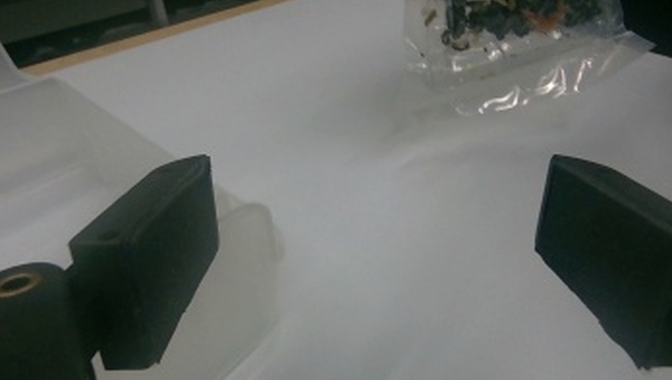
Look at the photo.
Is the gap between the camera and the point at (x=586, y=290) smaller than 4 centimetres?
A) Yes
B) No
B

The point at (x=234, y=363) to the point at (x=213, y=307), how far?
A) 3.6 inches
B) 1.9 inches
B

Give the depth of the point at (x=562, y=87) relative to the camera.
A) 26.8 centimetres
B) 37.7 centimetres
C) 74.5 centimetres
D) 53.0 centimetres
B

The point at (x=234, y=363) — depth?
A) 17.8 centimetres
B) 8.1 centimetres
A

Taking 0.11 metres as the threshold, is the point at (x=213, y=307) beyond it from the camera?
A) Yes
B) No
A

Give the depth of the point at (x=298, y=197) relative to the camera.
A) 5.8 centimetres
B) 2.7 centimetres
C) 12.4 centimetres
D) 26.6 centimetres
D

